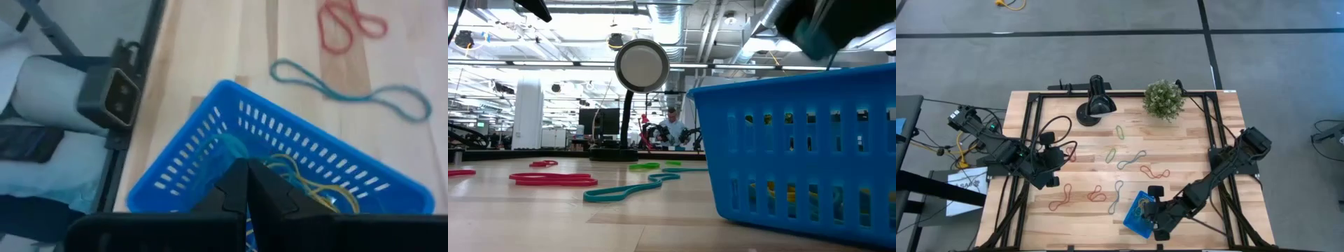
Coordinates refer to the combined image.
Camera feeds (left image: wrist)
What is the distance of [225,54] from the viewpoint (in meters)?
0.252

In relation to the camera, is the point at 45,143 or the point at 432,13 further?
the point at 45,143

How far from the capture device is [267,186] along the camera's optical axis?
0.075 meters

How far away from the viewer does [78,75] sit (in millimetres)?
534

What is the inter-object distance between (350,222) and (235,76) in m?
0.217

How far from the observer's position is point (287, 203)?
0.064m

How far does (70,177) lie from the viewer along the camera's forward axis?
412 mm

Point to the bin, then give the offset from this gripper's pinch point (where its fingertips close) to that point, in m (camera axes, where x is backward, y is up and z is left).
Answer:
[207, 141], offset (-0.082, 0.007, 0.025)

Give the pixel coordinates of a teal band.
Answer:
(225, 148)

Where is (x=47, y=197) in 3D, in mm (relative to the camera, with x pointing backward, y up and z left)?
(-440, -137, 348)

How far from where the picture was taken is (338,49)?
240mm

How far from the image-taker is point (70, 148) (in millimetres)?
418

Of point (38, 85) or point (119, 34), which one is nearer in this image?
point (38, 85)

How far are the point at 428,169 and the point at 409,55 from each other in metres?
0.118

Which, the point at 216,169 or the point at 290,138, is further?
the point at 216,169

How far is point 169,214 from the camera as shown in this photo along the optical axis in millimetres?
36

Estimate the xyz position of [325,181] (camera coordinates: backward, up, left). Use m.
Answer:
(-0.180, -0.043, -0.080)

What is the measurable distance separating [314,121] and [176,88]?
0.472ft

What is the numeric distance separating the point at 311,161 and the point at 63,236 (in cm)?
51.6
